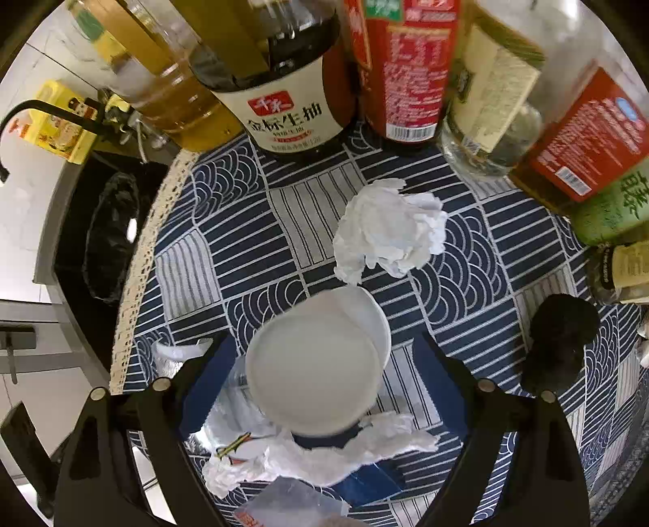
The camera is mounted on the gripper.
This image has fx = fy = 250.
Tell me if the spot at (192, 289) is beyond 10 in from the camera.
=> No
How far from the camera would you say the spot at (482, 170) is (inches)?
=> Around 5.7 in
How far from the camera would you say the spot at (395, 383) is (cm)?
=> Around 16.2 cm
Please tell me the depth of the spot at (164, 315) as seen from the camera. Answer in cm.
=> Around 21.3 cm
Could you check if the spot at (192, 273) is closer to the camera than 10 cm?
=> No
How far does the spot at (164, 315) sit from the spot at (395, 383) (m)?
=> Around 0.219 m
